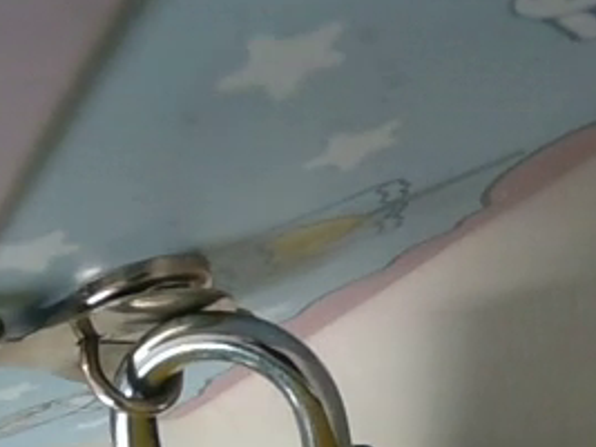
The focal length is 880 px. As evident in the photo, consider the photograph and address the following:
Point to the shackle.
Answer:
(277,376)

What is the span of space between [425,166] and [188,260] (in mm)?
22

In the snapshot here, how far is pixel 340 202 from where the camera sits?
7.6cm

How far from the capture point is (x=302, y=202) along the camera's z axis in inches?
2.89

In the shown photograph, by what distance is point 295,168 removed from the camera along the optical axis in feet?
0.218

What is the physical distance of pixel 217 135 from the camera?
0.189 ft

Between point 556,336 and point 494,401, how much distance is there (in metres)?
0.012

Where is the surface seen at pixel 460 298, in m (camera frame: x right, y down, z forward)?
(0.019, 0.009, 0.102)

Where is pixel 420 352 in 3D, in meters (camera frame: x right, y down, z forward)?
(0.015, 0.016, 0.108)

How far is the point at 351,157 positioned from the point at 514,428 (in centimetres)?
4.5

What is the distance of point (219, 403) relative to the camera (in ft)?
0.490

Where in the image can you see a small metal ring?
(114, 349)

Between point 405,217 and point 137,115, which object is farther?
point 405,217

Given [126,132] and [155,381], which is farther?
[155,381]

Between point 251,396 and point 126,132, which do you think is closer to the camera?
point 126,132

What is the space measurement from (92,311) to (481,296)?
0.045 m

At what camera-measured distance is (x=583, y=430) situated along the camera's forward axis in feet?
0.292

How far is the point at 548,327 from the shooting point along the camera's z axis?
0.092m

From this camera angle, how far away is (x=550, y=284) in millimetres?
92
